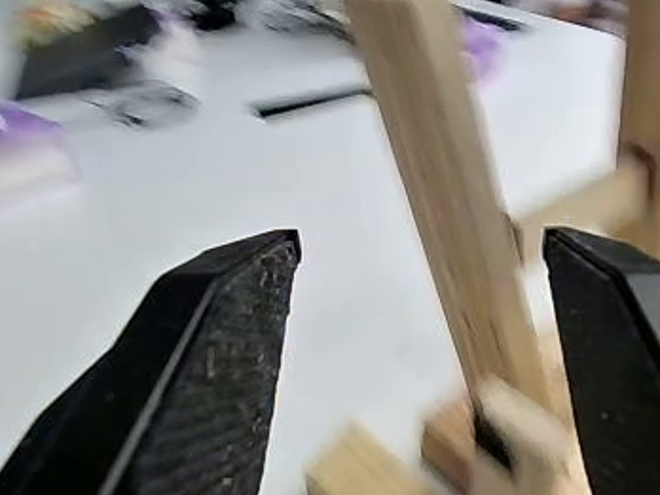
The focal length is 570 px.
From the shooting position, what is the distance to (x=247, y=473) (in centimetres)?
8.3

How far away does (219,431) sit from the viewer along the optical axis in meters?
0.073

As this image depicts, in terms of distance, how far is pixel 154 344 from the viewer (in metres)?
0.068

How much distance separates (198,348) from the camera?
69mm

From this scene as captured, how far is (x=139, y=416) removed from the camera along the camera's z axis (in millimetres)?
60

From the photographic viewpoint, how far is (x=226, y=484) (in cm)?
7.6

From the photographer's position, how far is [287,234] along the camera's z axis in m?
0.102

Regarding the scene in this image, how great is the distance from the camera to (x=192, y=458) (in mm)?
66
